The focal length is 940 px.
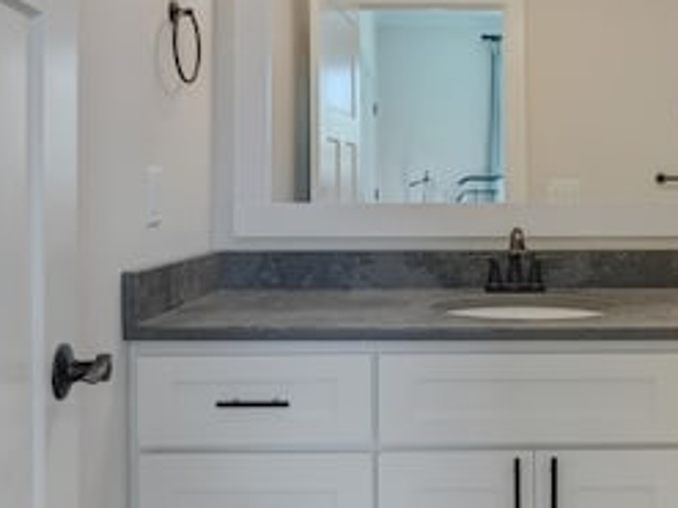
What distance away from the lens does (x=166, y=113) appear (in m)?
1.98

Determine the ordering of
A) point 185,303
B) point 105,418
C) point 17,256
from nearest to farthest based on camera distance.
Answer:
point 17,256
point 105,418
point 185,303

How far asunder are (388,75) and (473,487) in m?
1.03

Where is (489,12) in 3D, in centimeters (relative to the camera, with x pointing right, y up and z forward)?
(38, 60, 226)

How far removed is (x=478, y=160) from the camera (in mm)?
2293

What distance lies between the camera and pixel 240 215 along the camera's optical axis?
7.71ft

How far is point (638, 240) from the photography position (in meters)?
2.26

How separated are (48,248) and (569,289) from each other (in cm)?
147

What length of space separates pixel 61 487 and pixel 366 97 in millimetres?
1401

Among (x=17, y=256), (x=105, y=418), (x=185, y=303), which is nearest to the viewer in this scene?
(x=17, y=256)

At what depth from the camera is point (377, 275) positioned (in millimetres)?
2318

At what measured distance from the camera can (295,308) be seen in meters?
2.02

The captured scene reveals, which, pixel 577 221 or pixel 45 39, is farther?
pixel 577 221

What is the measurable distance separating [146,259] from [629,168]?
3.80 feet

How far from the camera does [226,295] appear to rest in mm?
2272

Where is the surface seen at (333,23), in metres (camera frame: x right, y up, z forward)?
(-0.01, 0.58, 2.32)

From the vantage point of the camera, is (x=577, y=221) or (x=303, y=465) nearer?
(x=303, y=465)

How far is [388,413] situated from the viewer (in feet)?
5.75

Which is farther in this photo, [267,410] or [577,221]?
[577,221]

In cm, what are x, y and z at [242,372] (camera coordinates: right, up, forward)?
(-17, -21, 179)

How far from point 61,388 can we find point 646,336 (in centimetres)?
104

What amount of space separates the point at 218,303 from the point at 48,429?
3.41 ft

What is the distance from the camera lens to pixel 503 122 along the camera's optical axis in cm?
228
